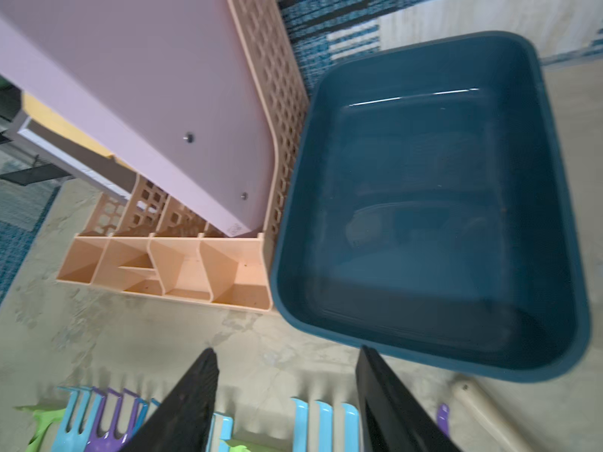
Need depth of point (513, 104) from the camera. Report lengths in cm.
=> 30.6 cm.
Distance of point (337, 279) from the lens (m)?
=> 0.320 m.
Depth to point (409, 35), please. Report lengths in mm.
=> 355 mm.
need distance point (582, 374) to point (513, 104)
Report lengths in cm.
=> 26.1 cm.
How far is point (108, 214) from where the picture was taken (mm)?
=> 419 mm.
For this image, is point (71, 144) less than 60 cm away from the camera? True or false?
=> True.
